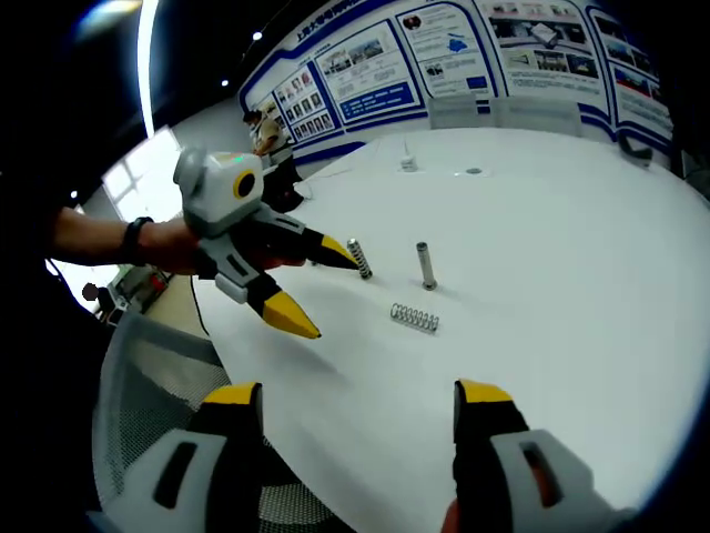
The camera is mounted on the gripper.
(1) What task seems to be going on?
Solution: Handling springs and metal pins with grippers
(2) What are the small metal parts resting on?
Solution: They are resting on the white table.
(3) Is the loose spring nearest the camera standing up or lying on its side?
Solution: It is lying on its side.
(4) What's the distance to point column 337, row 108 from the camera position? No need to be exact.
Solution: 239 cm
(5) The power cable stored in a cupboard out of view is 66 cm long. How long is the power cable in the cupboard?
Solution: 66 cm
